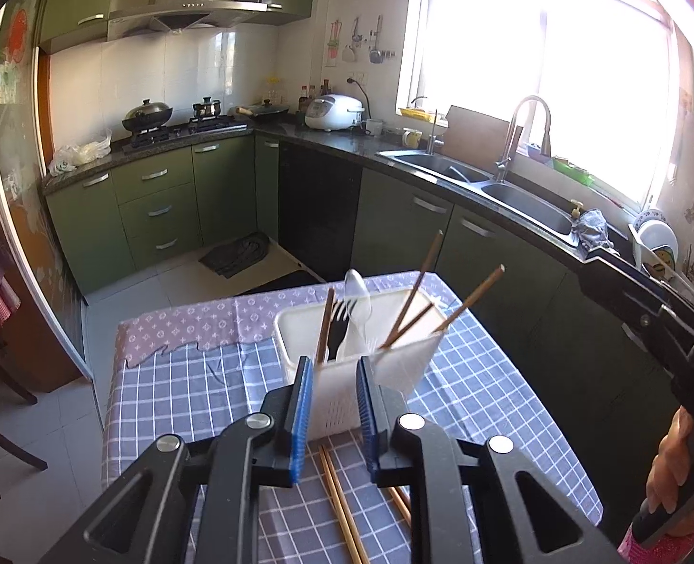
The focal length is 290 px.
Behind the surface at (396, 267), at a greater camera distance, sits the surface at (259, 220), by 0.758 m.
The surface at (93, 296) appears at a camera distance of 1.277 m.
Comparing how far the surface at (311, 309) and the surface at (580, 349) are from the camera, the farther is the surface at (580, 349).
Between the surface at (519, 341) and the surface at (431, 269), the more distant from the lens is the surface at (431, 269).
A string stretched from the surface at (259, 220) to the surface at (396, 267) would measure 1.152 m.
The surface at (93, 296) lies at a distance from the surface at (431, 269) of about 1.857 m.
